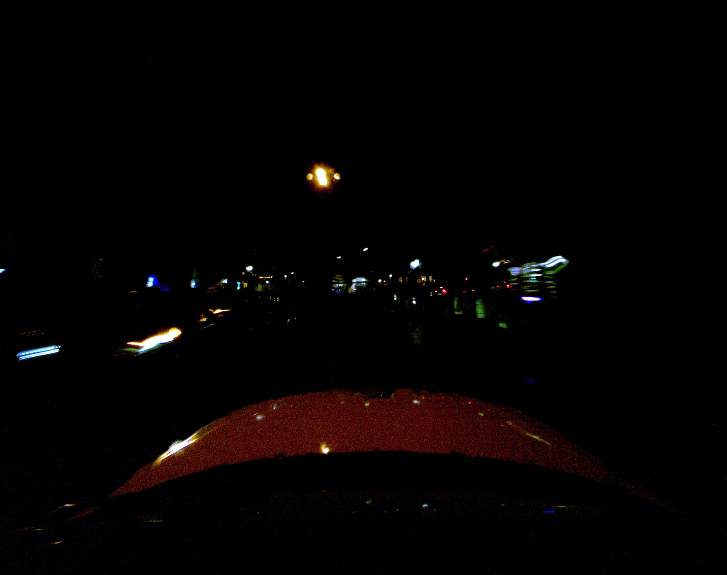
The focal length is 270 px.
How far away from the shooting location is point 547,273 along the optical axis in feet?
25.6

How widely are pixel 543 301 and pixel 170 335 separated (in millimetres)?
8675

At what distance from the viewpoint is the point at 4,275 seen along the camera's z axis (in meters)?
8.18

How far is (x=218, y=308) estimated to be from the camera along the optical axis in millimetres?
5146

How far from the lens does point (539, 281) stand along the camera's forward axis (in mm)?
7806

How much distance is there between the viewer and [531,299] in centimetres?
828

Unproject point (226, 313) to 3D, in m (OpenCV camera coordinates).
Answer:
(-2.74, 0.53, 5.25)

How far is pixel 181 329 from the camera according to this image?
4203 mm

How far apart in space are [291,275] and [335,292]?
19.7ft

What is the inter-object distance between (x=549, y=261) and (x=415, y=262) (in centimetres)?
1537

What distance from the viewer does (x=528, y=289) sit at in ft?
28.8

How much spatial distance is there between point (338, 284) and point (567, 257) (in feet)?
87.5

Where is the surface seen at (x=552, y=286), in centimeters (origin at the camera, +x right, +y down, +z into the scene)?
(520, 2, 767)

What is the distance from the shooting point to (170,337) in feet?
13.3

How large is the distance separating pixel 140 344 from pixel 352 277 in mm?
30432

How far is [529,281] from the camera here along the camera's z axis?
28.4 feet

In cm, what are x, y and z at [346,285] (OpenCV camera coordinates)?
(-263, -6, 3212)
